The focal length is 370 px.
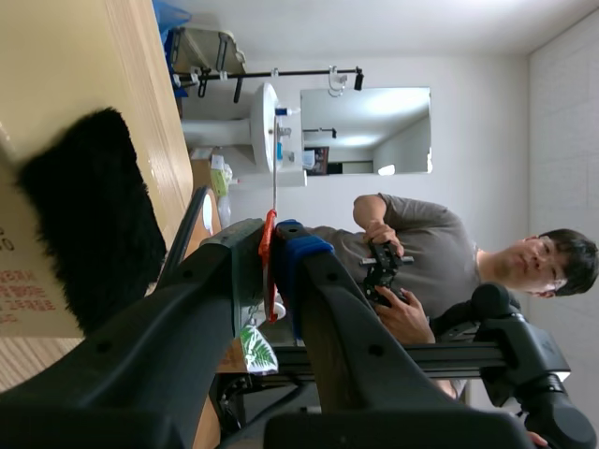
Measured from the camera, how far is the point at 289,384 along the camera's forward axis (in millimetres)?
843

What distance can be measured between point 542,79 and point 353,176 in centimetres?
140.1

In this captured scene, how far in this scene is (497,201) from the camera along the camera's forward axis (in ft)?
8.577

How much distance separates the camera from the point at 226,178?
2.108 metres

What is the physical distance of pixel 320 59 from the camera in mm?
2533

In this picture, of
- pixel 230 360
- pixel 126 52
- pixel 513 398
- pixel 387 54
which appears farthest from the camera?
pixel 387 54

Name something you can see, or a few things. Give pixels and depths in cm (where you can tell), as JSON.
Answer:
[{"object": "person", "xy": [422, 257], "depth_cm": 105.1}, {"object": "thin orange-red rod", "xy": [267, 246]}]

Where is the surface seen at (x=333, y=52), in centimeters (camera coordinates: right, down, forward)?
(19.1, -113.7, 244.1)

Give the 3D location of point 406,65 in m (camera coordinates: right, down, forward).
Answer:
(0.710, -1.101, 2.541)

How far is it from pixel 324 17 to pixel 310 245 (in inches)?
87.56

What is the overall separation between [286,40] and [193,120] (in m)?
0.764

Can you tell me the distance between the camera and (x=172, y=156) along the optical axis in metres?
0.549

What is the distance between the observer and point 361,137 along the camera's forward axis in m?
2.808

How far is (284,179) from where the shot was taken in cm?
233.4

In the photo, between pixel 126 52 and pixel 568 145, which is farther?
pixel 568 145

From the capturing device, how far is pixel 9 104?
0.119 m

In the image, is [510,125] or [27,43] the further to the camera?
[510,125]

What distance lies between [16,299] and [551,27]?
2.821 m
